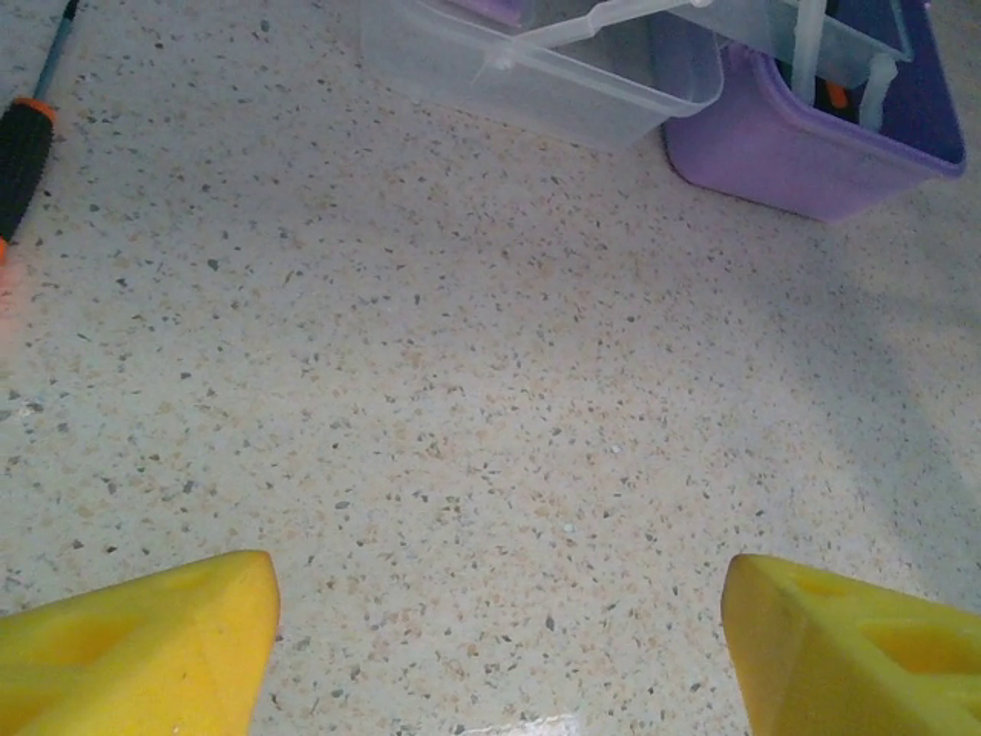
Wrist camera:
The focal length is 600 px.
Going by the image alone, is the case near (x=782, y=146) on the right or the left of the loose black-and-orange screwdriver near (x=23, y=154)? Right.
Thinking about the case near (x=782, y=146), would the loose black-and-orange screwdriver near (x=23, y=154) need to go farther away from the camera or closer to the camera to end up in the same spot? Farther.
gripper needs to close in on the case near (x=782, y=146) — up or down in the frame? Up.
